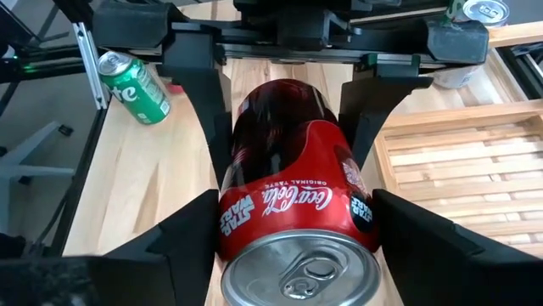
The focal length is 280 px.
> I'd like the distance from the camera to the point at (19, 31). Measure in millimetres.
Around 2054 millimetres
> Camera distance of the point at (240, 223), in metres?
Around 0.086 metres
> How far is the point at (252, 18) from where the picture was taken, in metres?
Around 0.130 metres
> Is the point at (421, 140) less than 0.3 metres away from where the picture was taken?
No
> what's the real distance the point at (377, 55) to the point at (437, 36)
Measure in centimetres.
Around 2.7 centimetres
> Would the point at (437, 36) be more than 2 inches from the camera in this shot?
Yes
